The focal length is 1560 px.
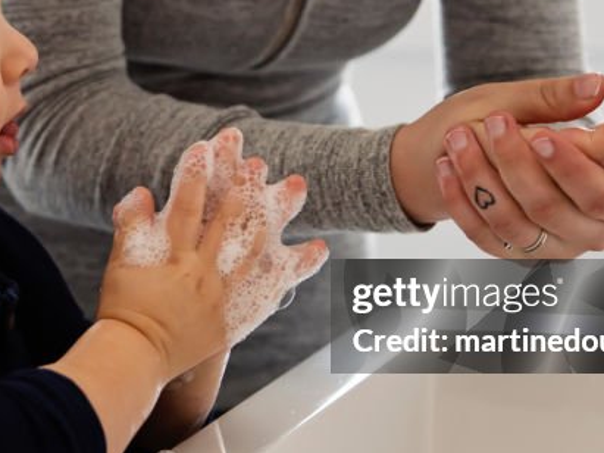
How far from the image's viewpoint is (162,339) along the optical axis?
0.72 m

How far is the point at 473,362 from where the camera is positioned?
3.29ft

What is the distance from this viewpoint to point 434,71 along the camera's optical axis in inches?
75.0

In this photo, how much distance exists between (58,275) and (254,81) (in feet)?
0.96

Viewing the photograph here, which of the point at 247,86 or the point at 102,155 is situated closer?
the point at 102,155

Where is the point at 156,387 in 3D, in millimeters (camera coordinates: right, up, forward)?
(-67, -74, 715)

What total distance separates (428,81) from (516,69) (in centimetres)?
81

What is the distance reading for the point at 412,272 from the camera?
1134mm

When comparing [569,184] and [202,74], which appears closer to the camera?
[569,184]

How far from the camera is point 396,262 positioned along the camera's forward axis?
47.2 inches

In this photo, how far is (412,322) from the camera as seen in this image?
3.32 ft

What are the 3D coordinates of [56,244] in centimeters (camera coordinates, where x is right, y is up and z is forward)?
(-17, -1, 107)

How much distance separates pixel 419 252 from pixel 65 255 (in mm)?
899

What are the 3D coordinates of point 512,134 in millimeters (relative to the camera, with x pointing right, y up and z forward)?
(110, 48, 829)

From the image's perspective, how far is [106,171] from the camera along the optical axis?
899mm

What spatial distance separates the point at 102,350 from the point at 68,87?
10.3 inches

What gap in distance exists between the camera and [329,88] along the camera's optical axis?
47.0 inches

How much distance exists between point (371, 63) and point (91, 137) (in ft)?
3.51

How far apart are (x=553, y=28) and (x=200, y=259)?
0.46 m

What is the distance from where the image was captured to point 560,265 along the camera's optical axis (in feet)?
3.53

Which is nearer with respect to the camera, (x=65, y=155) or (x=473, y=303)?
(x=65, y=155)
